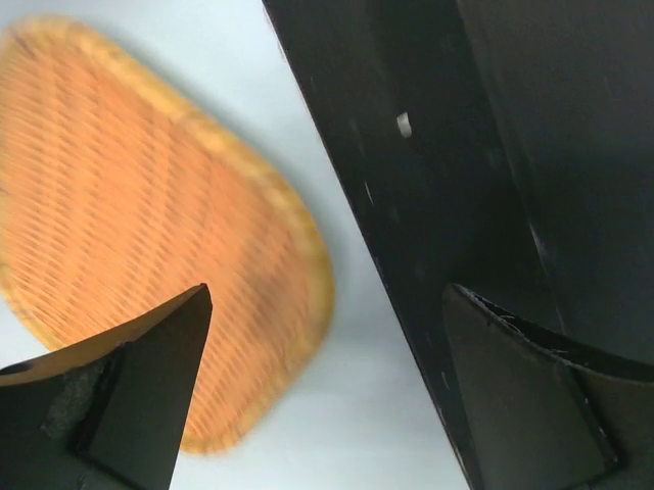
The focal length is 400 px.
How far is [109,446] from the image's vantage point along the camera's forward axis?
8.2cm

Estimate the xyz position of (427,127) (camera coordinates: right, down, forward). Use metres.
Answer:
(0.033, -0.039, 0.135)

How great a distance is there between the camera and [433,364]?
6.67 inches

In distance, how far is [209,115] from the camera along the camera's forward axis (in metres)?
0.169

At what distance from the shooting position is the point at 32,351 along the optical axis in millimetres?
313

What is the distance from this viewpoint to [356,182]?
0.153m

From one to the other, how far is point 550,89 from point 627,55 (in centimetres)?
1.9

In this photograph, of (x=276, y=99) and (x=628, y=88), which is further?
(x=276, y=99)

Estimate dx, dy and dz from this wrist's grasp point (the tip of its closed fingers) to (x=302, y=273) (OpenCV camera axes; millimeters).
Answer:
(-9, -5, 10)

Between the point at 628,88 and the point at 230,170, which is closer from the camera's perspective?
the point at 628,88

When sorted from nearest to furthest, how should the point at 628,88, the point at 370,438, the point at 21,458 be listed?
the point at 21,458, the point at 628,88, the point at 370,438

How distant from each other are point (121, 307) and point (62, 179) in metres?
0.076

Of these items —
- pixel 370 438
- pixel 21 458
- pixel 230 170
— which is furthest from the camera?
pixel 370 438

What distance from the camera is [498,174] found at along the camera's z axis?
0.132m

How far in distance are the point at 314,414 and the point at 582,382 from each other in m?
0.168

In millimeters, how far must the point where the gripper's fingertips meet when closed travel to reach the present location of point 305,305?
20

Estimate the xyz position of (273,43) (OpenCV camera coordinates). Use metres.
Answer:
(-0.021, -0.074, 0.148)

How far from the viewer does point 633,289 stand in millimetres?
128

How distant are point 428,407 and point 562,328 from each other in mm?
71

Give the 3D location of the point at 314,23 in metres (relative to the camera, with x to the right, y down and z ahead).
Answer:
(-0.005, -0.075, 0.138)

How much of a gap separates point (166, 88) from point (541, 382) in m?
0.157

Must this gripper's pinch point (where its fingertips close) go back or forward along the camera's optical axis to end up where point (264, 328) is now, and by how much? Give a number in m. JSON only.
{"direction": "forward", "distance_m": 0.032}

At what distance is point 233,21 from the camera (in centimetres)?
15.1

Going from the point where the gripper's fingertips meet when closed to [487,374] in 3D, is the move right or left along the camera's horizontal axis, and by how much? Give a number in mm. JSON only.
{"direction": "right", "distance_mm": 45}

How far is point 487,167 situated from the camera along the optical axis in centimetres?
13.2

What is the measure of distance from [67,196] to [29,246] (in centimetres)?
5.7

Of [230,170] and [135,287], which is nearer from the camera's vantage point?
[230,170]
